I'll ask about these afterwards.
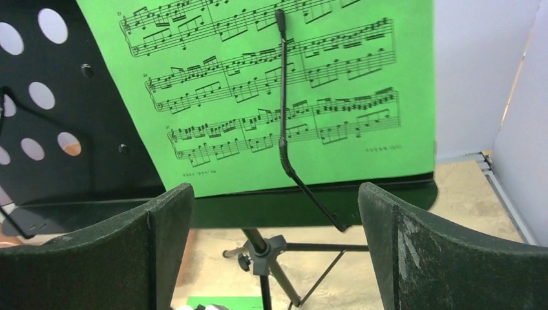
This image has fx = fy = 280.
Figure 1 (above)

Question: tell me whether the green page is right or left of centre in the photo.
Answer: left

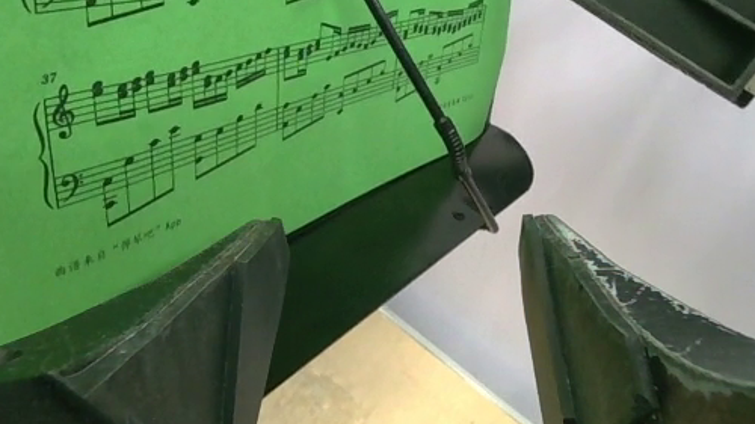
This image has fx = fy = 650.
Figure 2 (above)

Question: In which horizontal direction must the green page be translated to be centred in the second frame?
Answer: right

